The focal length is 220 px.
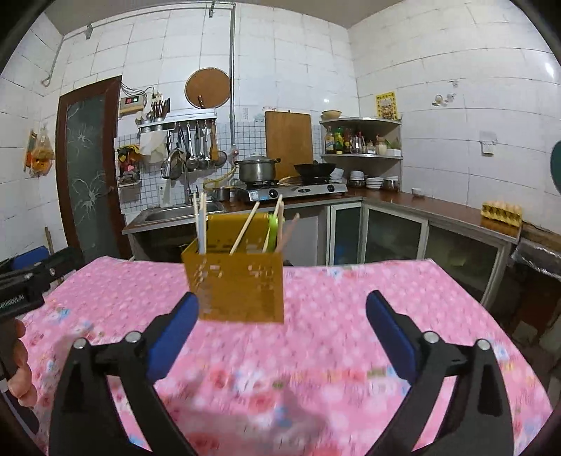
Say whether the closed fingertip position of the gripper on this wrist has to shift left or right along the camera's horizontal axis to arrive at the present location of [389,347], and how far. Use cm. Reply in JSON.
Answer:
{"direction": "right", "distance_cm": 4.5}

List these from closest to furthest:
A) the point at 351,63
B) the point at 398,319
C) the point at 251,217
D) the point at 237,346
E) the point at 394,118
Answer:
the point at 398,319 < the point at 237,346 < the point at 251,217 < the point at 394,118 < the point at 351,63

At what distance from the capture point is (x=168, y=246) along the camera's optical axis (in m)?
1.089

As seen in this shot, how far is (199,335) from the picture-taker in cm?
29.9

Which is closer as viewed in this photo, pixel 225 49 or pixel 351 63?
pixel 225 49

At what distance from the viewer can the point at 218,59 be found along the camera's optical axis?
1.296 m

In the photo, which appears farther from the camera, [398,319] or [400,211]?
[400,211]

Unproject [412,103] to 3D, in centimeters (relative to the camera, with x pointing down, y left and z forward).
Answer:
(-108.7, -112.1, 135.7)

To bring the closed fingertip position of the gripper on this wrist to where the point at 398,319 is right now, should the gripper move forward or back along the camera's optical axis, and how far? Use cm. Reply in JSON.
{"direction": "back", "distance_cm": 5.3}

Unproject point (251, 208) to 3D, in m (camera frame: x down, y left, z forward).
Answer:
(-0.124, 0.164, 1.187)

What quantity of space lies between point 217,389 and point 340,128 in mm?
2006

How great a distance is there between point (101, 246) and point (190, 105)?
133.5 cm

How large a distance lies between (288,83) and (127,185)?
153.6 centimetres

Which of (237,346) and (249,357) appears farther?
(237,346)

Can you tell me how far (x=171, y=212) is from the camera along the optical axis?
1.237 metres

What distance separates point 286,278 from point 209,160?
49.50 inches

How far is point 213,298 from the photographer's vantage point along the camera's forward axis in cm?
32.1

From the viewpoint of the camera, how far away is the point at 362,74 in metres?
1.733

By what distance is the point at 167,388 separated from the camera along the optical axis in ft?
0.637

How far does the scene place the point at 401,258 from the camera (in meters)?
1.239

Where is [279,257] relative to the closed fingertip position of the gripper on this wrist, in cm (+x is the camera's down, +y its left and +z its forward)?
(0.0, 0.2, 16.9)

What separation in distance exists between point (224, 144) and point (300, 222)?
83.1cm

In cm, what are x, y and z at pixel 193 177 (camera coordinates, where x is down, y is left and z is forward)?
(-38.9, 64.5, 146.9)

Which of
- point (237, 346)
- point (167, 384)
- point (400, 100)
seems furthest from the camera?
point (400, 100)

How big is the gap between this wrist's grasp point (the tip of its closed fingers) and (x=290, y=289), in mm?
309

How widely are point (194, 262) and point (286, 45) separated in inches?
83.95

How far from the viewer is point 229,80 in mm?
1366
